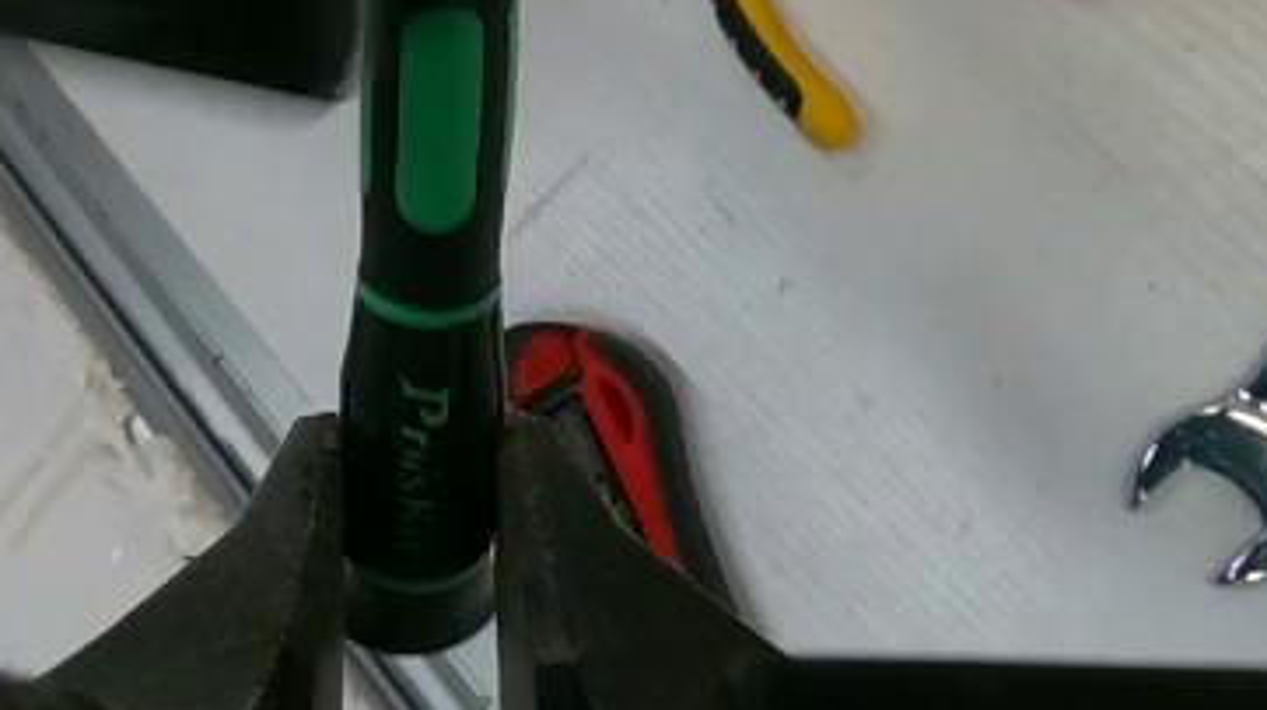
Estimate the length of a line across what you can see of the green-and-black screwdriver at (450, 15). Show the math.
Actual size: about 1.1 cm
Opposite edges: (369, 13), (513, 18)
Apparent size = sqrt((513 - 369)^2 + (18 - 13)^2) = 144 px
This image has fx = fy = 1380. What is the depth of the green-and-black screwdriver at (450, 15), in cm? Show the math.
Depth = focal length * actual size / apparent size = 1380 * 1.1 / 144 = 10.5 cm
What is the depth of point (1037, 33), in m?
0.29
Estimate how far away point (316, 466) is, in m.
0.12
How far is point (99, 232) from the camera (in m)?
0.41
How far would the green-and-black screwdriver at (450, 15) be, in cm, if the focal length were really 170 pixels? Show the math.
Depth = focal length * actual size / apparent size = 170 * 1.1 / 144 = 1.3 cm
